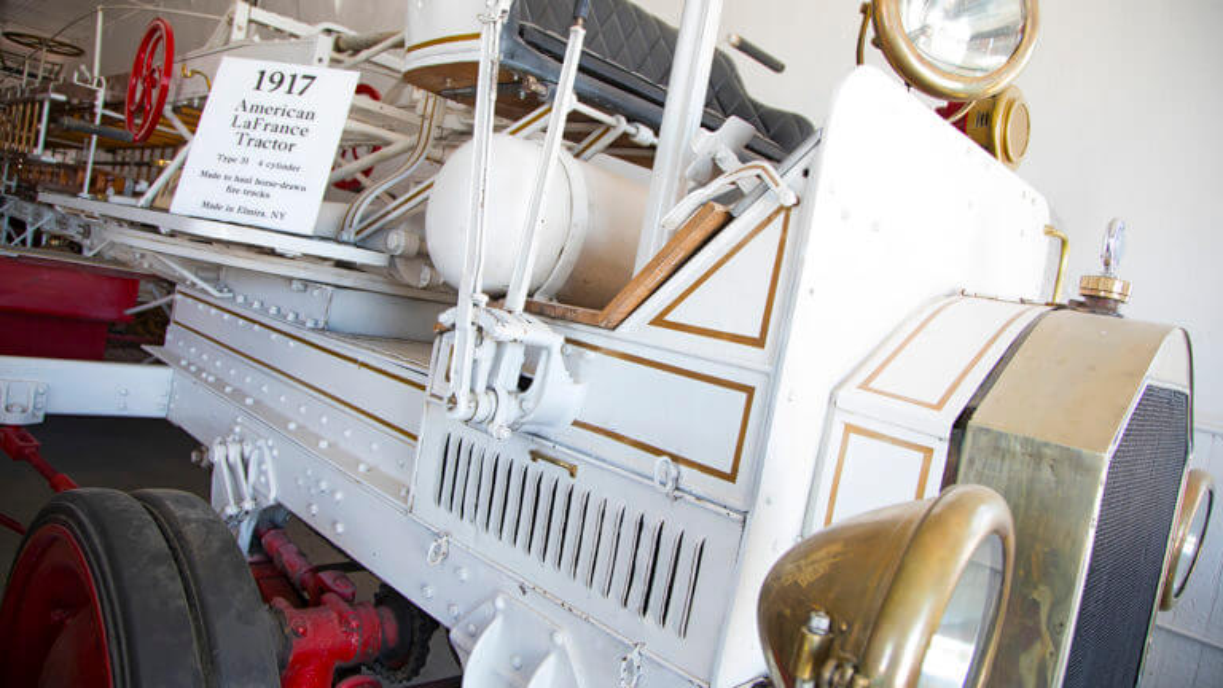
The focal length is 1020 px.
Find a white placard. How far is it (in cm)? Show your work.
Pixel: (265, 144)
Opposite edges: (212, 218), (320, 67)
Span in the image = sqrt((320 - 212)^2 + (218 - 67)^2) = 186 px
True span ≈ 38.0 cm
Depth = focal length * true span / span in the image = 1020 * 38.0 / 186 = 208.4 cm
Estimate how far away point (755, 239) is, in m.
1.383
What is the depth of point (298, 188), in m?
2.045
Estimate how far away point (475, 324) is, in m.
1.489
